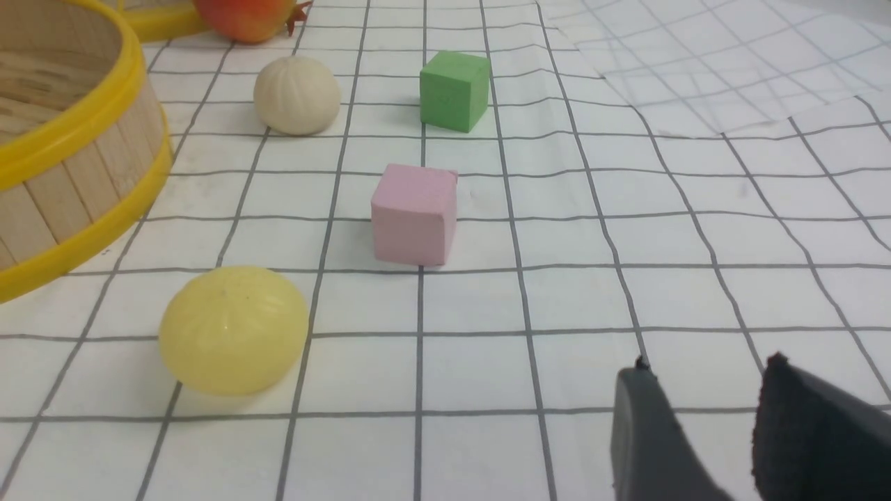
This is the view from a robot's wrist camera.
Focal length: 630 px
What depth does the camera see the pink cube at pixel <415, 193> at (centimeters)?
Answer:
roughly 29.6cm
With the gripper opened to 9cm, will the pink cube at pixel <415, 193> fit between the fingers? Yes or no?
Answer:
yes
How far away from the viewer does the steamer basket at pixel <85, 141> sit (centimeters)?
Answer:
roughly 28.7cm
